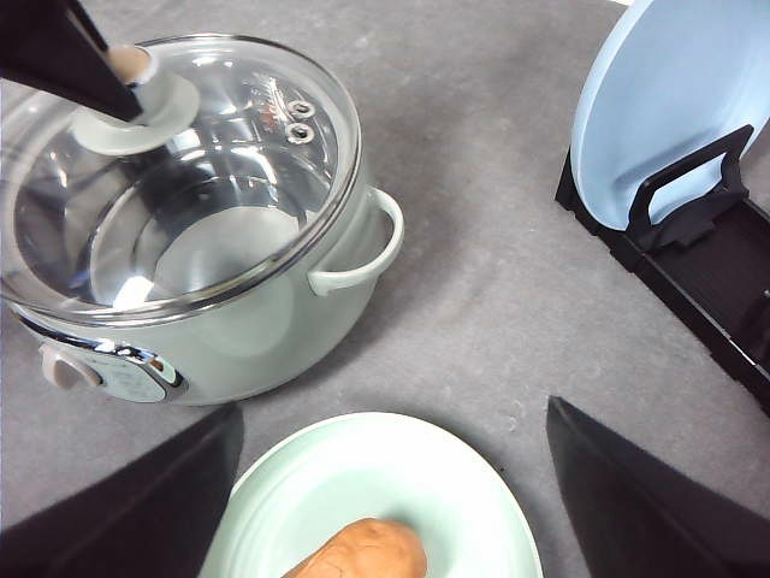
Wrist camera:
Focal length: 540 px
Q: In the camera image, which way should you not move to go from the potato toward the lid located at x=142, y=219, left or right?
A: right
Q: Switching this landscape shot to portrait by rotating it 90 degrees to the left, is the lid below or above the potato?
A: below
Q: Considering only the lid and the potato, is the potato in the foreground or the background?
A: the foreground
